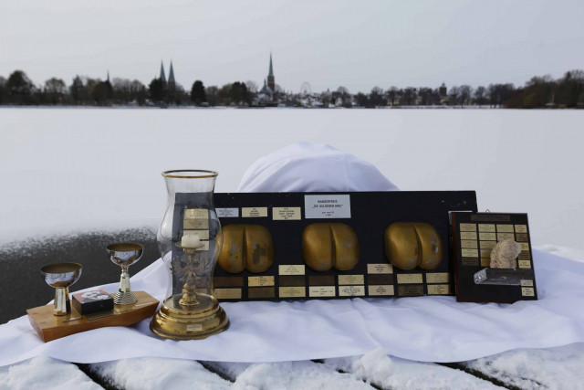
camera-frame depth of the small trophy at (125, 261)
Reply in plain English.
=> Seen from the camera, the small trophy at (125, 261) lies at a depth of 192.6 cm.
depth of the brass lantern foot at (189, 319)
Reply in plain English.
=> Seen from the camera, the brass lantern foot at (189, 319) lies at a depth of 182.0 cm.
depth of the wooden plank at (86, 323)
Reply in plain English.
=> Seen from the camera, the wooden plank at (86, 323) lies at a depth of 182.9 cm.
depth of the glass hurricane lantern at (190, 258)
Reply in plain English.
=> Seen from the camera, the glass hurricane lantern at (190, 258) lies at a depth of 189.0 cm.
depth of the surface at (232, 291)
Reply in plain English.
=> Seen from the camera, the surface at (232, 291) lies at a depth of 209.6 cm.
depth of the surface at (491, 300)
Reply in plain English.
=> Seen from the camera, the surface at (491, 300) lies at a depth of 209.4 cm.
